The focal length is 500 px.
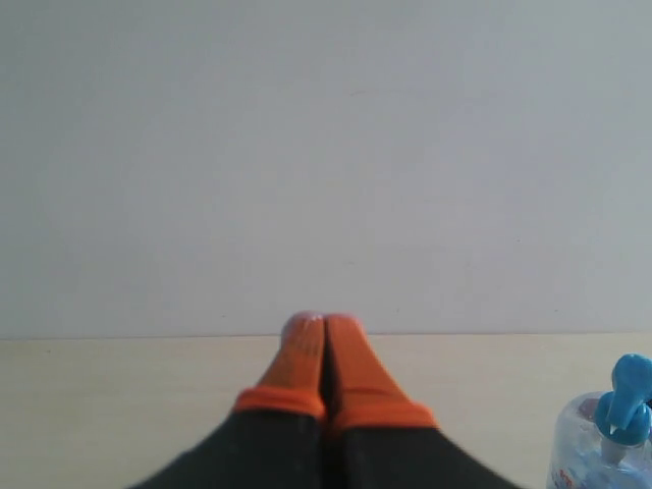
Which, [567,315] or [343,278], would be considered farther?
[567,315]

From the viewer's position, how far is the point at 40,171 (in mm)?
573

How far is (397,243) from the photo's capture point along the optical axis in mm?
669

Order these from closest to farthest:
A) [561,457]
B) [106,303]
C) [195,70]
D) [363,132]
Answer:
[561,457]
[195,70]
[363,132]
[106,303]

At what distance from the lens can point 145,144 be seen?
1.868 feet

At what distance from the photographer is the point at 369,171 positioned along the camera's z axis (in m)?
0.612

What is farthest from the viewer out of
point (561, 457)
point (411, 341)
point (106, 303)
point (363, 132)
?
point (411, 341)

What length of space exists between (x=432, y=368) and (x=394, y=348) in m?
0.059

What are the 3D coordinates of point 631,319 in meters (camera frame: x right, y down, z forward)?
(0.471, 0.150, 0.779)

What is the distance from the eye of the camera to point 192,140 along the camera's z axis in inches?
22.53

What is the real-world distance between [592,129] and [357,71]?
30.0cm

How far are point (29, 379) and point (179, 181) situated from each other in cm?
30.8

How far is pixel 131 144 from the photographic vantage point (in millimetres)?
568

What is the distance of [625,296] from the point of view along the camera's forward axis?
0.754m

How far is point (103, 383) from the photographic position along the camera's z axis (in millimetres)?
624

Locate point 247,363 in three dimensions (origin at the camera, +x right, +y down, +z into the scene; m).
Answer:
(-0.104, 0.189, 0.674)

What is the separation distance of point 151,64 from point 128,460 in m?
0.417

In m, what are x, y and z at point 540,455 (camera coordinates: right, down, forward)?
(0.246, 0.267, 0.578)

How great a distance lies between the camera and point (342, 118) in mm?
576

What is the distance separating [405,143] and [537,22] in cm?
18.7

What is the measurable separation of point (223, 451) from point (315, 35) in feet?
1.702

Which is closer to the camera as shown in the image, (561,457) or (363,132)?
(561,457)

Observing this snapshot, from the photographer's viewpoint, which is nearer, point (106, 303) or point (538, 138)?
point (538, 138)
